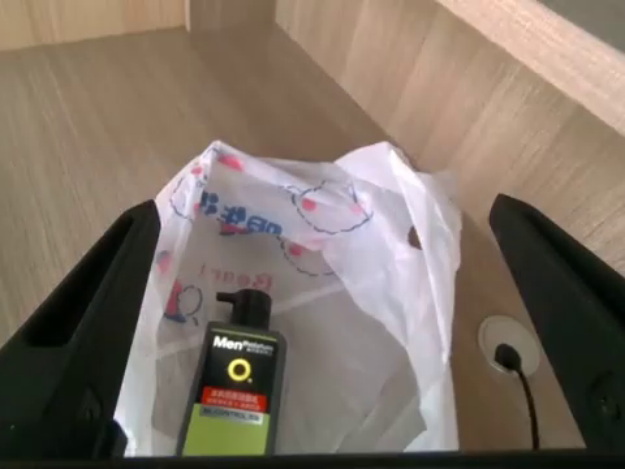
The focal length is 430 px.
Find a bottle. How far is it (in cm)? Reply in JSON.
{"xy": [229, 425], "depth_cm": 29.4}
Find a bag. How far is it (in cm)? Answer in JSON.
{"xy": [289, 228], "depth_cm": 41.5}
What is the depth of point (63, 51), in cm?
55.5
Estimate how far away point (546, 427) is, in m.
0.379
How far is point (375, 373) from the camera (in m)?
0.354
